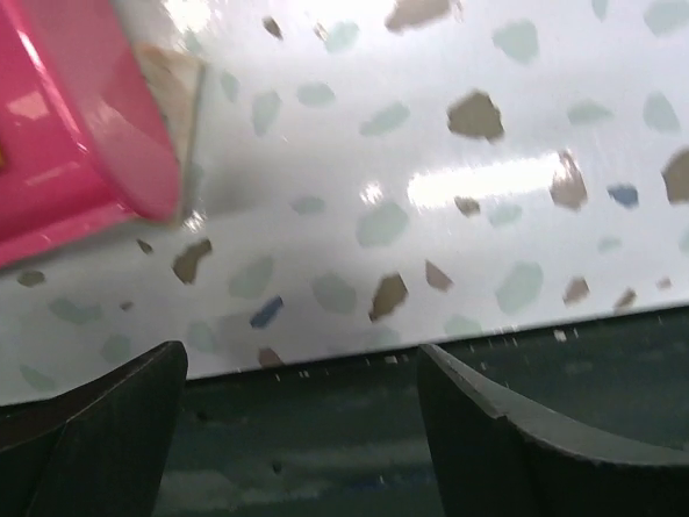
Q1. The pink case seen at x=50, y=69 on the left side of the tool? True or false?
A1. true

